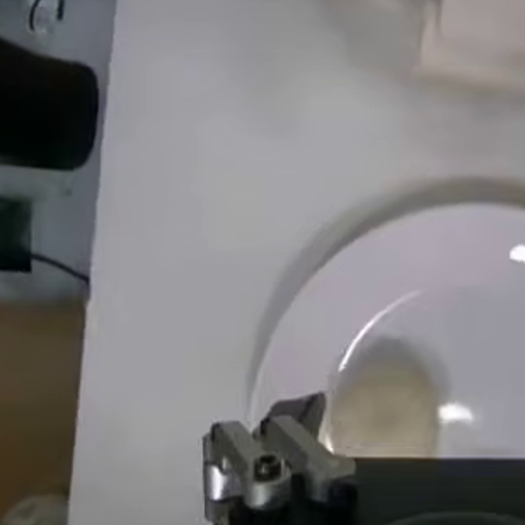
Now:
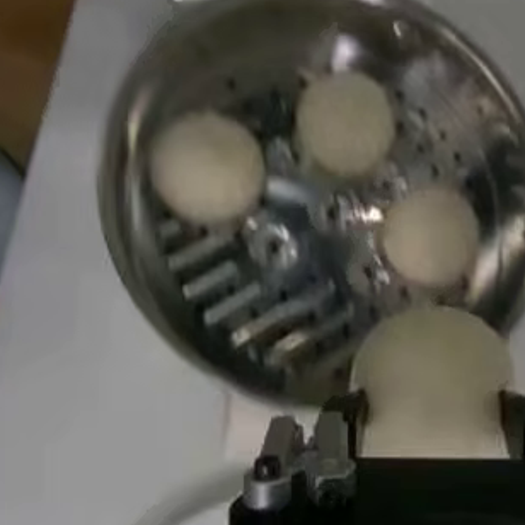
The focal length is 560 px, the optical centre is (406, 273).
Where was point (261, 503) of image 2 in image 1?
on the gripper
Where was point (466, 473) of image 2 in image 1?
on the gripper
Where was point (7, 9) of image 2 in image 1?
out of view
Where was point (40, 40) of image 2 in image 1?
out of view
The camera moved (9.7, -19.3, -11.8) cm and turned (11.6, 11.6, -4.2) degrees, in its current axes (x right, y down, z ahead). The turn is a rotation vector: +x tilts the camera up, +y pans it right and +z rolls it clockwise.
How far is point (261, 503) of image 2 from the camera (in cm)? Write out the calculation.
In image 1: it moves with the camera, so can't triangulate
Depth by eye ≈ 14.0 cm
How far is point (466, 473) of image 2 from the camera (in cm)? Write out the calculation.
In image 1: it moves with the camera, so can't triangulate
Depth by eye ≈ 15.9 cm
